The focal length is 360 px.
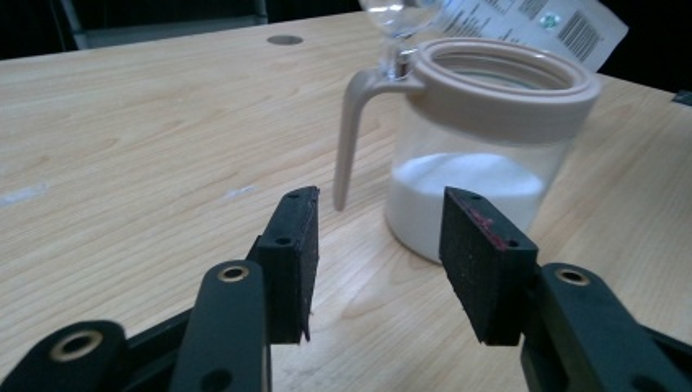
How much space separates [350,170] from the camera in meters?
0.164

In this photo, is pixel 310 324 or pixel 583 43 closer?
pixel 310 324

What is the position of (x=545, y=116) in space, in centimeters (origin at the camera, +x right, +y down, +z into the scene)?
(7.2, -2.9, 12.6)

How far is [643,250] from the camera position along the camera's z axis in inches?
7.88

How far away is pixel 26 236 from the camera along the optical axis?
18.4cm

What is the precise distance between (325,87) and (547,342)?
1.090ft

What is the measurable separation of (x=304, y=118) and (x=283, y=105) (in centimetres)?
3.3

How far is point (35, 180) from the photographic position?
0.219 meters

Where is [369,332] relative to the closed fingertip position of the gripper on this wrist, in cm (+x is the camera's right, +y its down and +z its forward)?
(0.0, 5.1, 3.9)

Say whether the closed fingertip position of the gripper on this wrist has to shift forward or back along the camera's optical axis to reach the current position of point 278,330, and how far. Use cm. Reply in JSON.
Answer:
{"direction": "back", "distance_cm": 3.6}

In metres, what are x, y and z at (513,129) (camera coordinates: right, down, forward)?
(0.061, -0.024, 0.129)

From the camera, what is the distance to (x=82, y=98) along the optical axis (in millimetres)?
312

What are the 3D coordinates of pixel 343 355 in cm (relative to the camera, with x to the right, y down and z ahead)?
(-0.1, 6.5, 14.4)

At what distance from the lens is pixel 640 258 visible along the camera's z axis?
7.69 inches

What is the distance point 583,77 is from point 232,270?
156 millimetres

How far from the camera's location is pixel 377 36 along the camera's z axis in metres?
0.523

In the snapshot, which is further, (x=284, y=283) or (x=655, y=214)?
(x=655, y=214)

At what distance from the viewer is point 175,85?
34.5 cm

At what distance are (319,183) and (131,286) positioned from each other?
0.119m

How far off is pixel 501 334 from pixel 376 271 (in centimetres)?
10.4

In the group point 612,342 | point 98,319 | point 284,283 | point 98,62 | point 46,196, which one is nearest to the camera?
point 612,342

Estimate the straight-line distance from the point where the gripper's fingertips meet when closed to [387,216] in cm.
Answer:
9.0

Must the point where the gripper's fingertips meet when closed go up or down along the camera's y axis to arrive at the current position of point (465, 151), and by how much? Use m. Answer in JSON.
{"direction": "up", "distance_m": 0.026}

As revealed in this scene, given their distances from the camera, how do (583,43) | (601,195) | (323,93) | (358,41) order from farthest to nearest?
1. (358,41)
2. (323,93)
3. (583,43)
4. (601,195)

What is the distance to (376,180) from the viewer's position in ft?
0.786

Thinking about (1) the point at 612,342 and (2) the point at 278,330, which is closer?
(1) the point at 612,342
